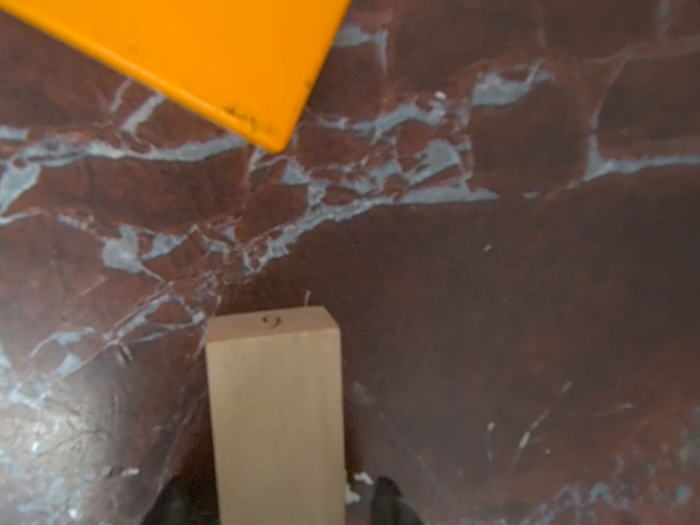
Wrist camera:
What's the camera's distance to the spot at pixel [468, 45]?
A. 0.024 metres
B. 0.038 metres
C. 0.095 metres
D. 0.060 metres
C.

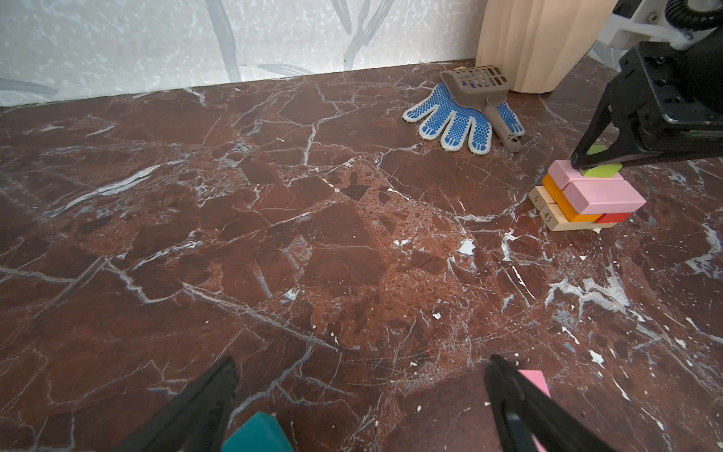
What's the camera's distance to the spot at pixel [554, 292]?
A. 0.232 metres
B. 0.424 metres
A.

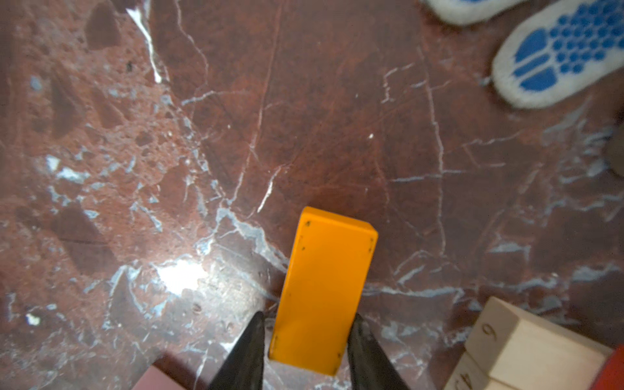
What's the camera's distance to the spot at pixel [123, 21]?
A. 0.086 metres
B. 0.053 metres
A.

